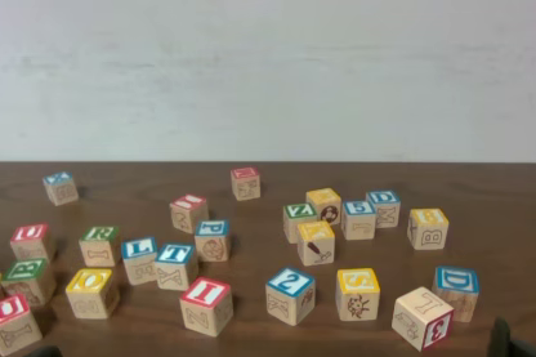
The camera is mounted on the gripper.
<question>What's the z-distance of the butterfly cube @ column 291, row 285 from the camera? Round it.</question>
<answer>13 inches</answer>
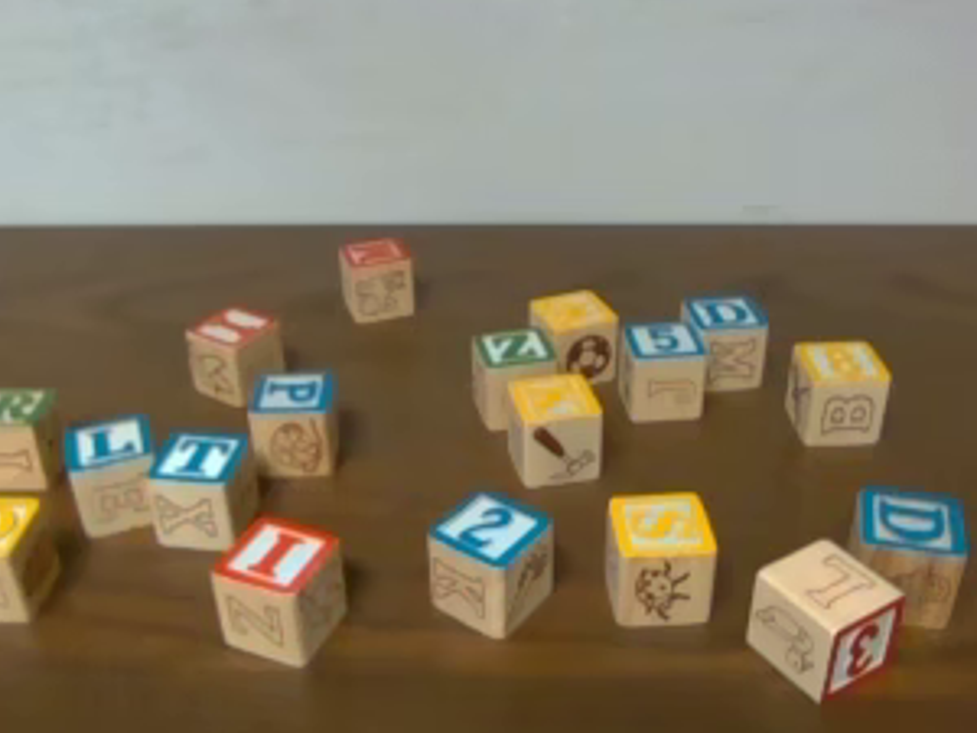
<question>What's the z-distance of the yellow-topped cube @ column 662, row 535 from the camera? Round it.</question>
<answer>13 inches</answer>
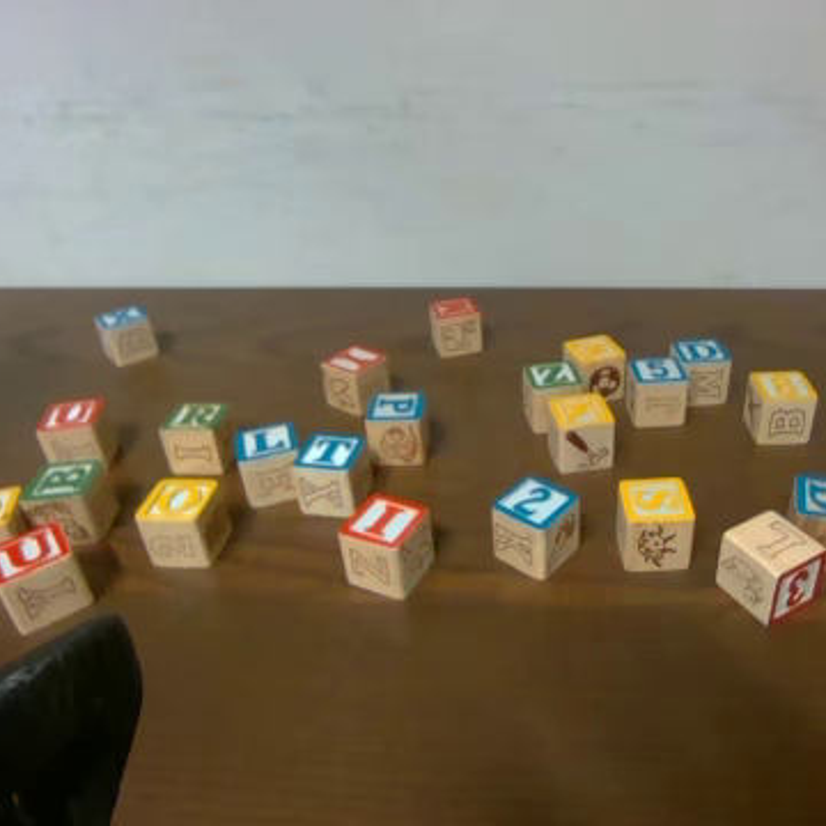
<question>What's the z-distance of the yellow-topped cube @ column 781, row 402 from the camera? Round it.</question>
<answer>16 inches</answer>
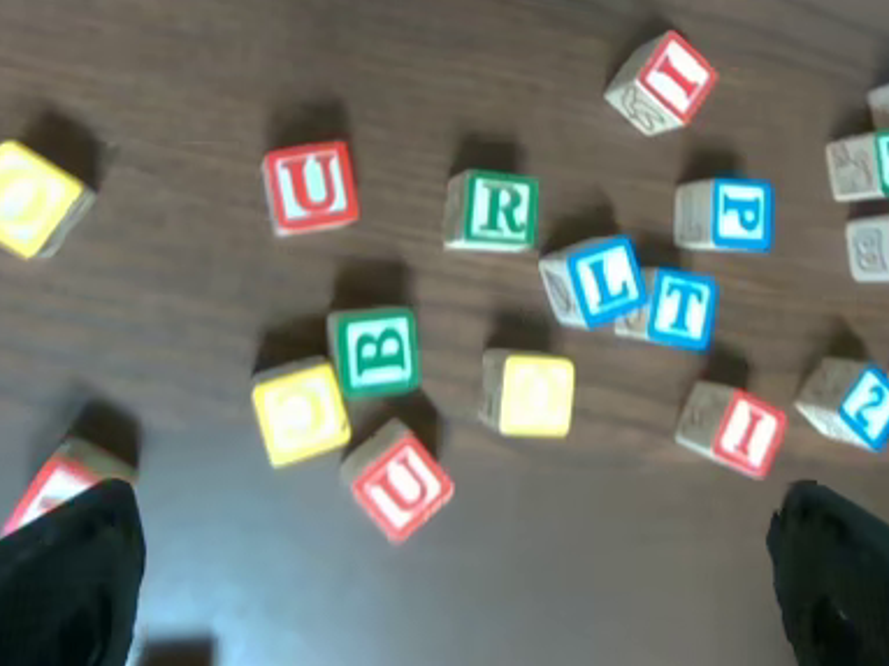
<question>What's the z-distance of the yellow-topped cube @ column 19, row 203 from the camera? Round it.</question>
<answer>10 inches</answer>
